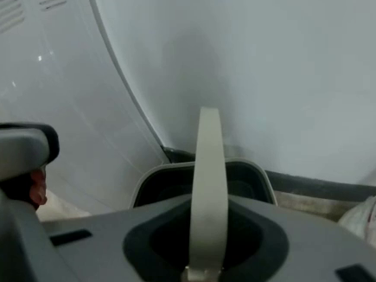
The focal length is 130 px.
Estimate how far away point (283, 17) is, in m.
0.106
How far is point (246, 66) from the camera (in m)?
0.167
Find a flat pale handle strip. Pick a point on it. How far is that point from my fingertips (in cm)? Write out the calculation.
Where the fingertips would meet: at (198, 191), depth ≈ 10.7 cm
Flat pale handle strip: at (208, 187), depth ≈ 9.4 cm
Forward = object depth - fingertip depth = 9.4 - 10.7 = -1.3 cm
Right of the fingertips ≈ 0.9 cm
Down from the fingertips ≈ -0.9 cm
Total distance = √(forward² + right² + down²) = √((-1.3)² + 0.9² + (-0.9)²) = 1.8 cm
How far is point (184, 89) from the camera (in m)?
0.239
